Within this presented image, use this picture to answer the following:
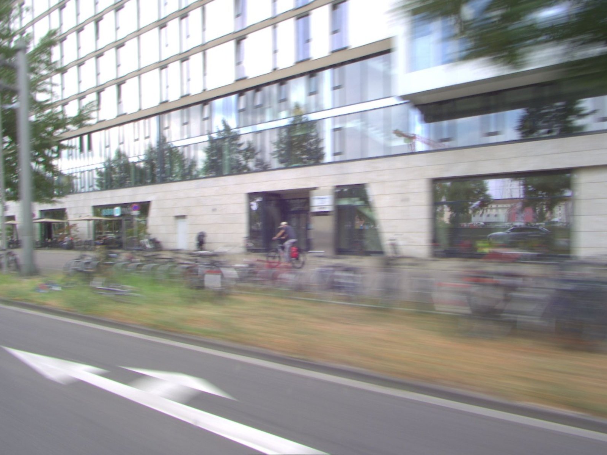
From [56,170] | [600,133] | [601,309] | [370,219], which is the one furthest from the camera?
[370,219]

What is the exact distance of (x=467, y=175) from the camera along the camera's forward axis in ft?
55.3

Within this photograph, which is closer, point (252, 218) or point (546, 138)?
point (546, 138)

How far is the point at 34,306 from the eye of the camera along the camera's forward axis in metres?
7.79

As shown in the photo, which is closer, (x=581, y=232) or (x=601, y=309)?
(x=601, y=309)

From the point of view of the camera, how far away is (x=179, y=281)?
9.60 m

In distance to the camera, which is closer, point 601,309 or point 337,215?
point 601,309

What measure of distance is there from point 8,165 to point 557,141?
22915 mm

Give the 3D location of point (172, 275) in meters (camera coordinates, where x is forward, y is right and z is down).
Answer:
(9.72, -3.46, 1.22)

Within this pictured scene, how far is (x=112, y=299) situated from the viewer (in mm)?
7286

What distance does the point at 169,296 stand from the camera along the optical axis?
309 inches

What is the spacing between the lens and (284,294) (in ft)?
26.6

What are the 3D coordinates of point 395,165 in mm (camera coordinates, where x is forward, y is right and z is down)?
(18516, 4491, -2914)

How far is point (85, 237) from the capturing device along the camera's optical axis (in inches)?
1307

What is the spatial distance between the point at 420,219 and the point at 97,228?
28403 millimetres

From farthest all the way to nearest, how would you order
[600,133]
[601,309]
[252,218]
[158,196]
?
[158,196] > [252,218] > [600,133] > [601,309]

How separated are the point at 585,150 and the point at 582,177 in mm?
1028

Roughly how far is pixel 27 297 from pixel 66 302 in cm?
153

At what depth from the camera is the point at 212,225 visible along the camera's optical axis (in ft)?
81.9

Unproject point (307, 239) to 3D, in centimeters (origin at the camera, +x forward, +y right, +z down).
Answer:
(2399, 26, 75)

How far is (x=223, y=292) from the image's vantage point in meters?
7.46

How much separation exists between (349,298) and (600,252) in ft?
42.2

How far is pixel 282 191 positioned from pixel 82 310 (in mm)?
16646
